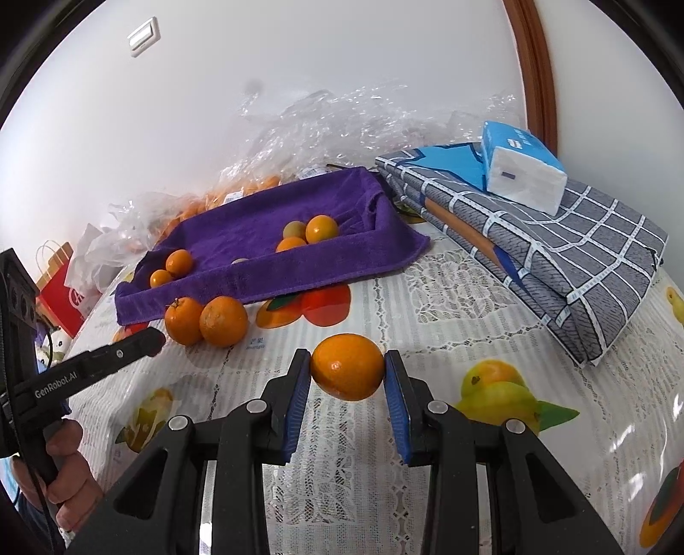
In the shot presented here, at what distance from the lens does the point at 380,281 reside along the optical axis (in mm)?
214

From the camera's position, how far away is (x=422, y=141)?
1.272ft

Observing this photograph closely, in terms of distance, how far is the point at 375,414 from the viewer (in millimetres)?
133

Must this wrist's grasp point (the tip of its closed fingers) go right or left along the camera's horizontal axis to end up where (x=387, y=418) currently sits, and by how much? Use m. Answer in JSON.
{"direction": "right", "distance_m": 0.021}

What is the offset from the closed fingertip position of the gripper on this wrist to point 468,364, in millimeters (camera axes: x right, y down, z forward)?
(72, 8, 12)

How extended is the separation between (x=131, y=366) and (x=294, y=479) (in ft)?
0.728

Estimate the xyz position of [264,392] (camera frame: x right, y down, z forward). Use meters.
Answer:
(-0.030, 0.037, 0.086)

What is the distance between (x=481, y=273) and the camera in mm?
193

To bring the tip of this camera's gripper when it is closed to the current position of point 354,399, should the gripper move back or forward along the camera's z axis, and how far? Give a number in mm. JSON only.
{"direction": "back", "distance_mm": 20}

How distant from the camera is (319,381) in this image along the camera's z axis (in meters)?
0.109

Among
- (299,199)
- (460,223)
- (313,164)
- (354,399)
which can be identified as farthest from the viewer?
(313,164)

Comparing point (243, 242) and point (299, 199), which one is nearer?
point (243, 242)

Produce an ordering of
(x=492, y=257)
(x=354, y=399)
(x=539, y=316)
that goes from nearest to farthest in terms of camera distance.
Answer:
(x=354, y=399), (x=539, y=316), (x=492, y=257)

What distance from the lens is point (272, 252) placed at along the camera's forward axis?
0.926ft

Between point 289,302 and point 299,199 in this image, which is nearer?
point 289,302

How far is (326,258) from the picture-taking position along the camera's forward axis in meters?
0.209

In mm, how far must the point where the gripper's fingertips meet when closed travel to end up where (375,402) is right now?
32

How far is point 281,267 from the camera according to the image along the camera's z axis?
0.700 ft

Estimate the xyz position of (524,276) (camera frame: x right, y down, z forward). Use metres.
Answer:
(0.120, -0.009, 0.149)

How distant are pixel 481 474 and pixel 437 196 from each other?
21.6 cm

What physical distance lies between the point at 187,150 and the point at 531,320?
2.184 feet

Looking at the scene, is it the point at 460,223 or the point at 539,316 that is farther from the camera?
the point at 460,223

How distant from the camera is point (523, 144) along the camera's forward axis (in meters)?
0.203

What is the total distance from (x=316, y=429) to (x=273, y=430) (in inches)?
2.80

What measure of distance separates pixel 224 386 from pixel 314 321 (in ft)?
0.277

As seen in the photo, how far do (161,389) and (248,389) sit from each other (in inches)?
3.70

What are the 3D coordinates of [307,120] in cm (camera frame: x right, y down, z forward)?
(-7.5, -32.0, 41.5)
